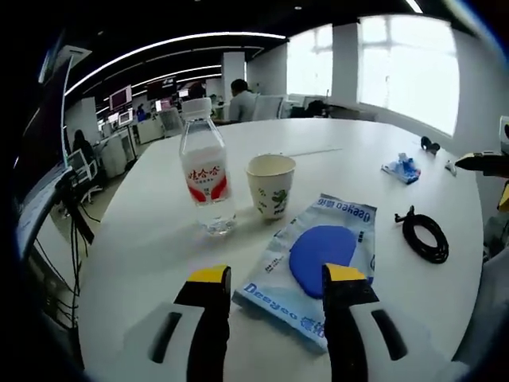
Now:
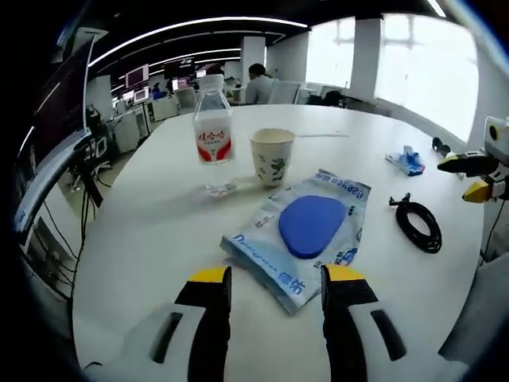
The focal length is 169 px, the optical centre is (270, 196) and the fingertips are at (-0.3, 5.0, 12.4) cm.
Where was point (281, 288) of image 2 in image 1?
[305, 336]
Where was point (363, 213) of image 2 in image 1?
[373, 238]
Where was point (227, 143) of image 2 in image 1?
[221, 180]
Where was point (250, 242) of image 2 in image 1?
[263, 291]
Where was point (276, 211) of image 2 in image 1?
[284, 250]
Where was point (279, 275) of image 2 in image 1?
[301, 322]
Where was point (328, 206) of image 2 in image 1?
[337, 235]
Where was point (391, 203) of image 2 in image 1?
[397, 220]
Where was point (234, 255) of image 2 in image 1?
[249, 308]
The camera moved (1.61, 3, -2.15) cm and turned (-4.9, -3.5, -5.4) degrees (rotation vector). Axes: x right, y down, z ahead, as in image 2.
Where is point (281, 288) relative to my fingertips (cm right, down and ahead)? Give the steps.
Same point in image 1: (305, 336)
Lens distortion: too large to triangulate
Depth by eye ≈ 13.8 cm
Right of the camera ≈ 0.9 cm
Down from the camera ≈ 8.5 cm
Offset = (right, down, depth) − fingertips = (0.9, 8.5, 13.8) − (-0.3, 5.0, 12.4) = (1.2, 3.5, 1.4) cm
Between the fingers? no
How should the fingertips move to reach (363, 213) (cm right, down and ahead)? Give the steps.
Same point in image 1: (373, 238)
Lens distortion: too large to triangulate
Depth by eye ≈ 21.6 cm
Right of the camera ≈ 13.2 cm
Down from the camera ≈ 2.5 cm
Offset = (right, down, depth) − fingertips = (13.2, 2.5, 21.6) − (-0.3, 5.0, 12.4) = (13.5, -2.5, 9.2) cm
Between the fingers? no
